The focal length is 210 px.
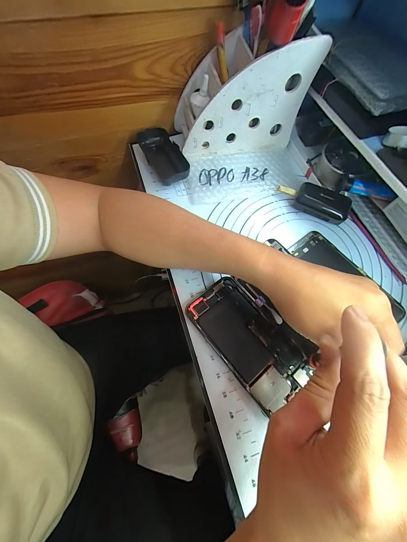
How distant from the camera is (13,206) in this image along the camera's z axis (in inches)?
7.36

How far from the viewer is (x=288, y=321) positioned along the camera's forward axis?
191mm

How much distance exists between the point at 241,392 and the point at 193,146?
34.8 centimetres

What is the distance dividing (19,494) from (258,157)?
1.683 feet

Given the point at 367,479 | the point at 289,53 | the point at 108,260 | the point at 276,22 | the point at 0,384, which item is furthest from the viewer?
the point at 108,260

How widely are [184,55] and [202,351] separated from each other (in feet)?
1.28

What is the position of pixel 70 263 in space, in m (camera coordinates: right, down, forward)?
(-0.406, -0.024, 0.648)

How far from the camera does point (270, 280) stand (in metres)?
0.18

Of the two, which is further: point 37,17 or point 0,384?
point 37,17

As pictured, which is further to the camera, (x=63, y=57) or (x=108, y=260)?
(x=108, y=260)

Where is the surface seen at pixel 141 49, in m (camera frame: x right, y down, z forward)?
(-0.080, -0.284, 0.272)

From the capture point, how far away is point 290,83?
280 mm

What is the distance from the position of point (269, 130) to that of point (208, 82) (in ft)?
0.37

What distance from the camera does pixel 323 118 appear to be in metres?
0.35

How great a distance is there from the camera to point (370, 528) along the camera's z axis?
0.289 ft

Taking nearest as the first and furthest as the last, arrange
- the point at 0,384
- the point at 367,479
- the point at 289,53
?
the point at 367,479 < the point at 0,384 < the point at 289,53

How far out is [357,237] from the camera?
303mm

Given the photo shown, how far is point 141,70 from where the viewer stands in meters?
0.29

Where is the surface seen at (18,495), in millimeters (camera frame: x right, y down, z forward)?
(-177, 215, 203)

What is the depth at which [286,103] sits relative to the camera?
30.3 centimetres

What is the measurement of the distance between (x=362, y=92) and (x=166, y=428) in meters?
1.05

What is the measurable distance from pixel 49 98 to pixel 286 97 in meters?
0.32

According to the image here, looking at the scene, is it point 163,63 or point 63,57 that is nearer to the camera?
point 63,57
